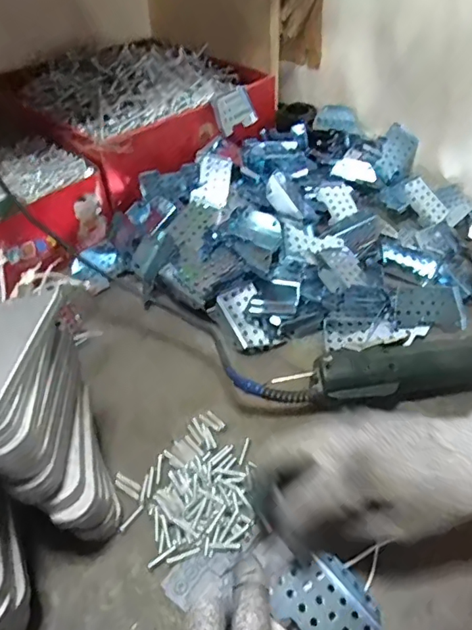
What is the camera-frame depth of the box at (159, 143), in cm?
68.1
